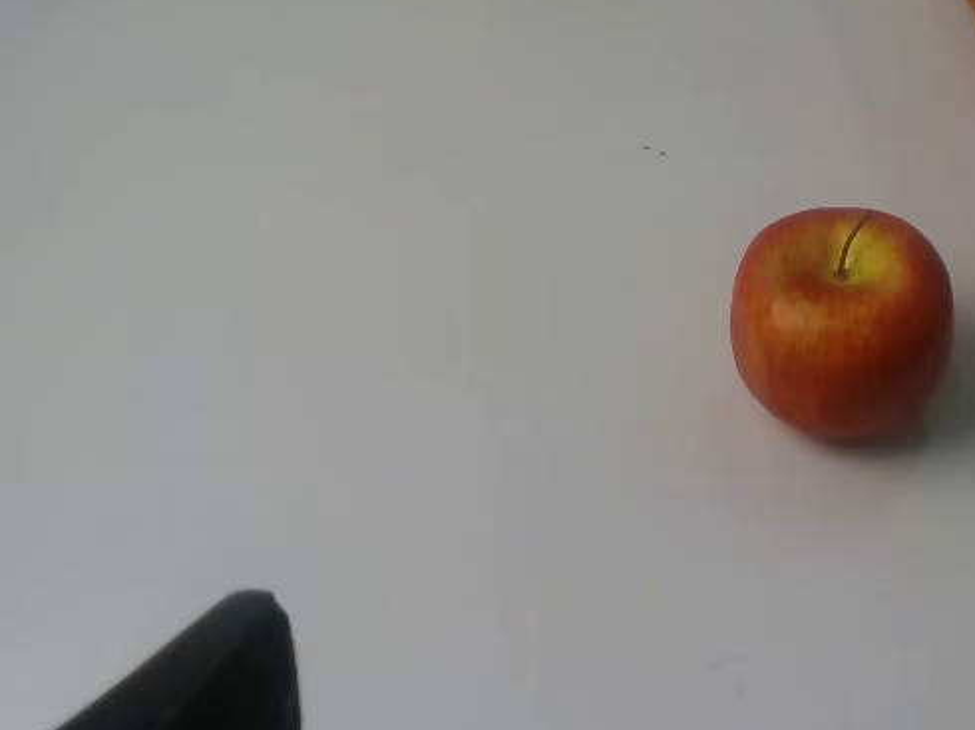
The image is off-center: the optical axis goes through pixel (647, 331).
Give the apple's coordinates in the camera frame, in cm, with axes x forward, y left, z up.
(40.0, -6.5, 0.8)

